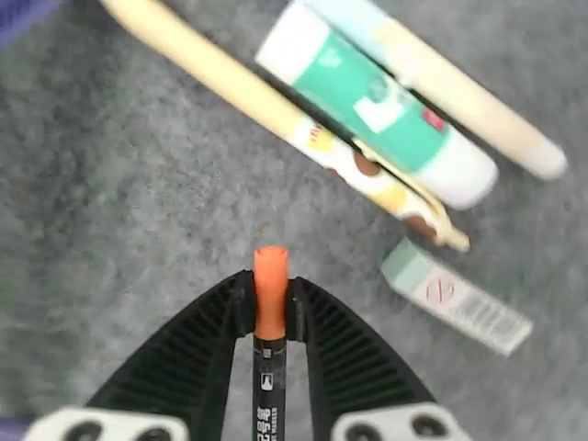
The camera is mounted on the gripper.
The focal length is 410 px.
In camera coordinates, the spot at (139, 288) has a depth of 6.1 inches.
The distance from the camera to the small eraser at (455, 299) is 6.0 inches.
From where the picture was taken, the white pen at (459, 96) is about 5.4 inches away.
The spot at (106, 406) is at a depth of 3.1 inches.
